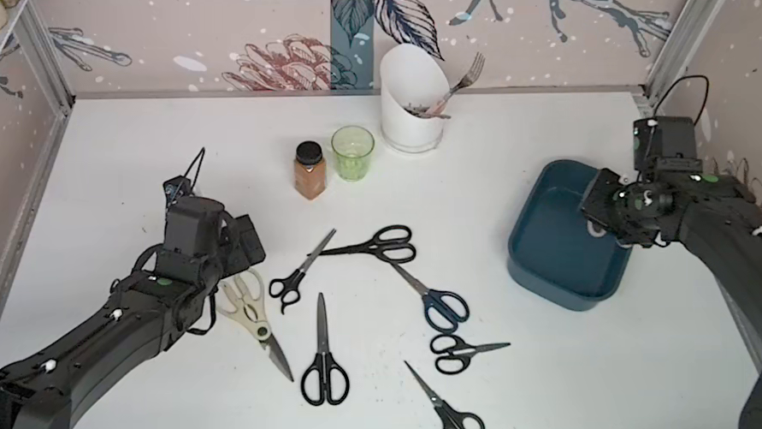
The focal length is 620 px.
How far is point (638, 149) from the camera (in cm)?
73.0
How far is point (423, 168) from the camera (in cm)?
112.6
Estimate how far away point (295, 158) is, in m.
1.016
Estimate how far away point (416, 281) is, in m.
0.969
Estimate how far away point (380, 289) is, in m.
0.965
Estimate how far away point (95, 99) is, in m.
1.253
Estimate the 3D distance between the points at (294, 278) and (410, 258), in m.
0.186
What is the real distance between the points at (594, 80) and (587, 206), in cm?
54.1
